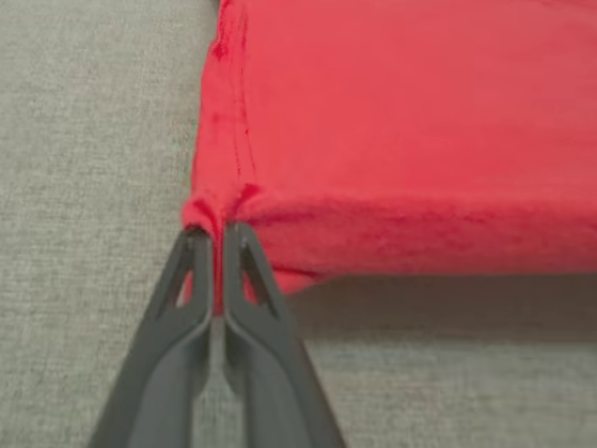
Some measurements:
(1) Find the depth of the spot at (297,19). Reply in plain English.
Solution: The depth of the spot at (297,19) is 9.2 inches.
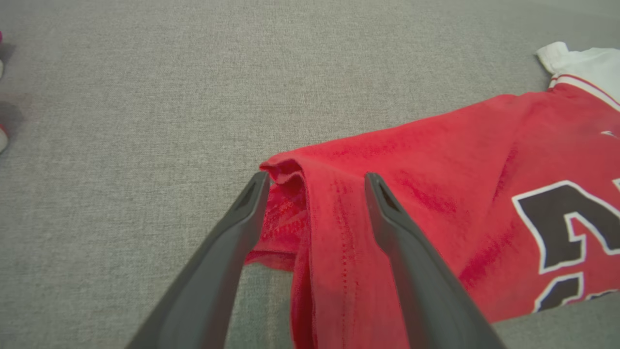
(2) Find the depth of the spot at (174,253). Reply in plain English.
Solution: The depth of the spot at (174,253) is 4.9 inches.
